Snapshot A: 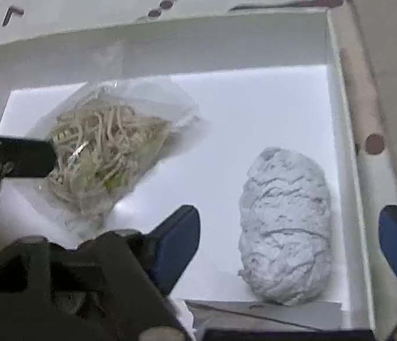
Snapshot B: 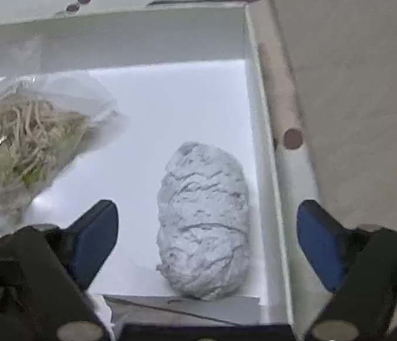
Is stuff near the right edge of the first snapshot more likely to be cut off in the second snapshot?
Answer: no
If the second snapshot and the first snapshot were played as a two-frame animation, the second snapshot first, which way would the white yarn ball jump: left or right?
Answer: right
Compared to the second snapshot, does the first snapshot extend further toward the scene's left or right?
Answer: left
